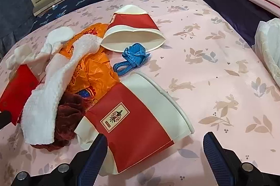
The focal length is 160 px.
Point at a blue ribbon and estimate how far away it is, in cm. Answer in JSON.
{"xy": [132, 57], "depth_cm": 19.8}
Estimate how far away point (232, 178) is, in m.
0.07
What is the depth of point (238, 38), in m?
0.22
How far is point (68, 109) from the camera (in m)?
0.14
